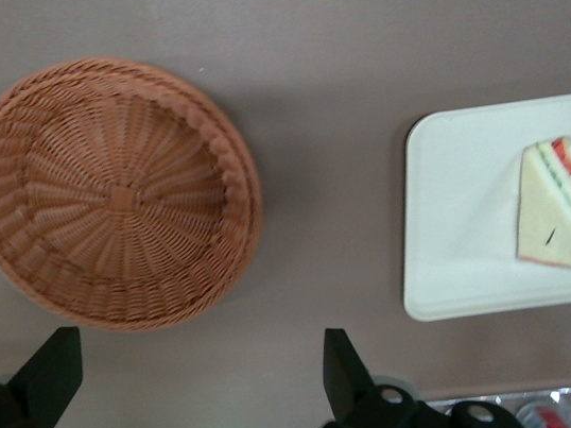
From the fingertips, how far forward (along the gripper axis) is the basket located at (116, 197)? [meters]
0.294
Measure the sideways offset of the basket from the jaws. [meters]
left: 0.118
Distance from the jaw tips to the tray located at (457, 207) along the approach axis? [meters]
0.318
In the camera on the hand, the basket is how much up or down from the gripper center line? [meters]
up: 0.010
Work out how far left or right the tray is from the claw. [meters]
right: 0.273
